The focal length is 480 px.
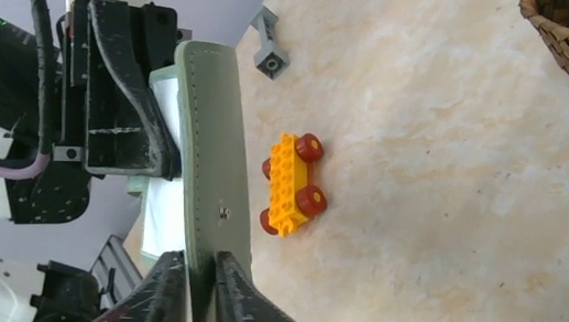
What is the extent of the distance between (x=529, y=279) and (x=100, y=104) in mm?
265

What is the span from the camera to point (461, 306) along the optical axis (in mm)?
305

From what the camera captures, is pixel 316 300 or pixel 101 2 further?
pixel 316 300

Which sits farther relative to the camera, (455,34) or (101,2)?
(455,34)

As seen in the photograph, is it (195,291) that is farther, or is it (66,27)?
(66,27)

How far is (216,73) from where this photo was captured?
0.15 meters

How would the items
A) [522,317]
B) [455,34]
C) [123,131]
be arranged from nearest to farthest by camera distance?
[123,131]
[522,317]
[455,34]

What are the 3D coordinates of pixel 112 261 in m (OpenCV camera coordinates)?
(-0.279, 0.163, 0.734)

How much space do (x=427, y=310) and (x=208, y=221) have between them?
0.23m

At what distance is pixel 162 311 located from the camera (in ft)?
0.30

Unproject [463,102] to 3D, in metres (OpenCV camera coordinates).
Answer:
(0.134, -0.044, 0.389)

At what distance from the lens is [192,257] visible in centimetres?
13.1

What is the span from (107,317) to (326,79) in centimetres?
48.0

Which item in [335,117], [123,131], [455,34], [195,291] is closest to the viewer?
[195,291]

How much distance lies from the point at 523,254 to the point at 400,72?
0.22 meters

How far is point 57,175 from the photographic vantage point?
1.145ft

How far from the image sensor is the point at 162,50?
0.896 ft

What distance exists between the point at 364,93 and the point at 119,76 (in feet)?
0.94

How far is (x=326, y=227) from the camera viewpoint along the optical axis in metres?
0.43

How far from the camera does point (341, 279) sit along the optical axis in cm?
38.3

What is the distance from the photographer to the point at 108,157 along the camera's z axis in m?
0.27

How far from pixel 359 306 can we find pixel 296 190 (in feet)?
0.41

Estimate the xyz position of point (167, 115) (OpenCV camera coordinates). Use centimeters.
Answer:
(-5.8, -2.3, 23.2)
